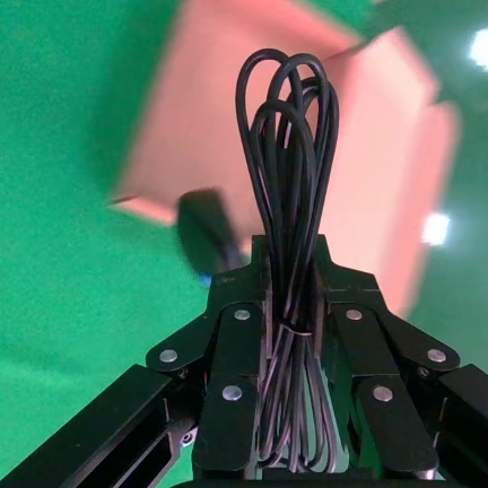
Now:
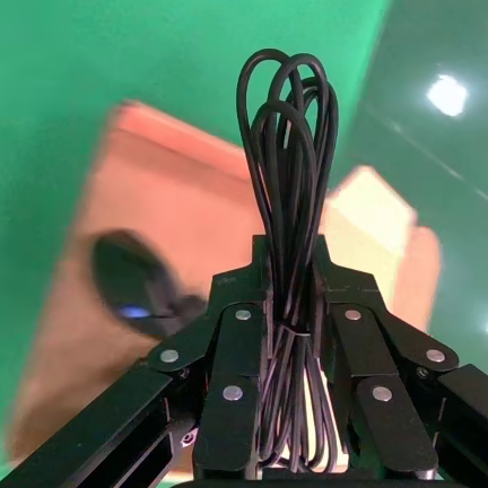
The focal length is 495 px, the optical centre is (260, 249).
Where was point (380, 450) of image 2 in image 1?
on the gripper
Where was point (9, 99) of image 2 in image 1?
out of view
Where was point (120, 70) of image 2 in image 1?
out of view
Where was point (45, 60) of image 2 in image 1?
out of view
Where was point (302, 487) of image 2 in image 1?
on the gripper
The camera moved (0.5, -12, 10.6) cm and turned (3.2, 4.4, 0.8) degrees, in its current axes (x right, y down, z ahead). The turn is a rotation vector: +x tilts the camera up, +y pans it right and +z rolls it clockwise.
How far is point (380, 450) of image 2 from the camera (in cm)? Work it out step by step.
Same point in image 1: it moves with the camera, so can't triangulate
Depth by eye ≈ 7.5 cm
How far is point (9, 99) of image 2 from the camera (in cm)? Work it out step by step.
Same point in image 1: out of view, so can't triangulate
Depth by eye ≈ 31.2 cm
